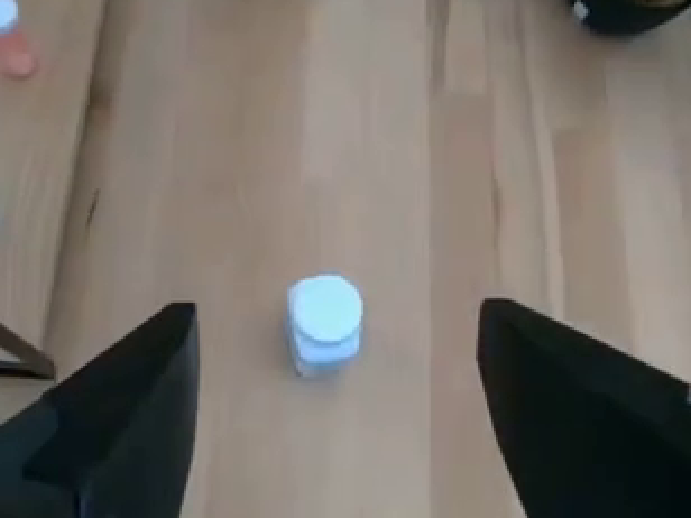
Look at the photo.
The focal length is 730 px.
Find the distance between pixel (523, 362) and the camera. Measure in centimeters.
9.4 centimeters
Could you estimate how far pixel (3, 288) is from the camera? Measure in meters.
0.424 meters
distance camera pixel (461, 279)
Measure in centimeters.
51.8 centimeters
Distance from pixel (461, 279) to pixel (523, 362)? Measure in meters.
0.428 meters
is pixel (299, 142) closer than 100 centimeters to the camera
yes
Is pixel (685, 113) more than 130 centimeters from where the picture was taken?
no
